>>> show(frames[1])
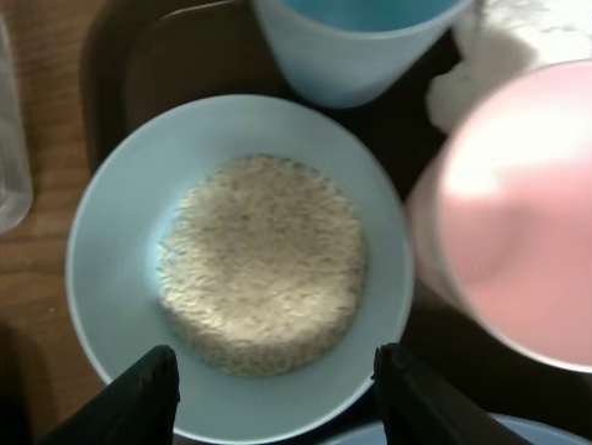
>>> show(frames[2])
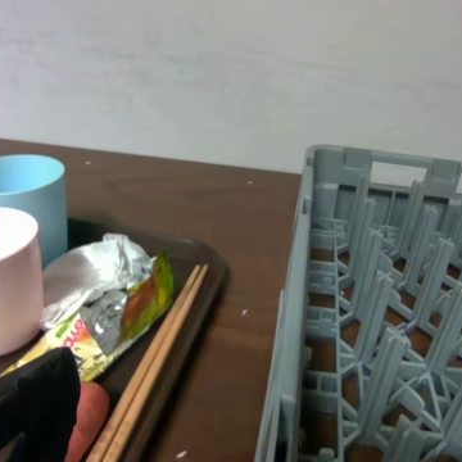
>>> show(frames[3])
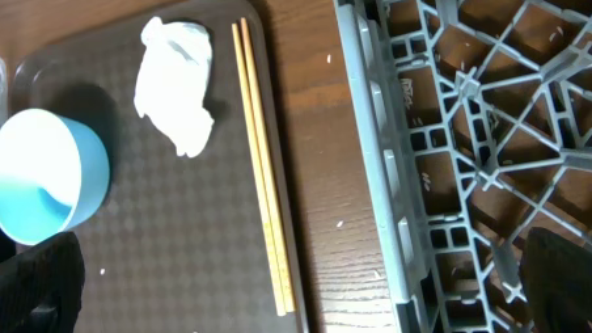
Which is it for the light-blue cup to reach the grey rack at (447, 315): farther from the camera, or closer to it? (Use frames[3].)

closer

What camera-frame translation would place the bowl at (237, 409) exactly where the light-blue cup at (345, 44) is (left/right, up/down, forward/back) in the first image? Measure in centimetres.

3.4 cm to the right, then 11.9 cm up, then 3.6 cm back

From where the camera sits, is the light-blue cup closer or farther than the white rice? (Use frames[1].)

closer

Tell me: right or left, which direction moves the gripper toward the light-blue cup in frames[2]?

left

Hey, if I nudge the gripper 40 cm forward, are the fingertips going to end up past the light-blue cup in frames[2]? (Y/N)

Y

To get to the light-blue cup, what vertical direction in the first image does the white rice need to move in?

up

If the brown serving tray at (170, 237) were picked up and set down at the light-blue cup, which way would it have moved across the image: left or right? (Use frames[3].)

left

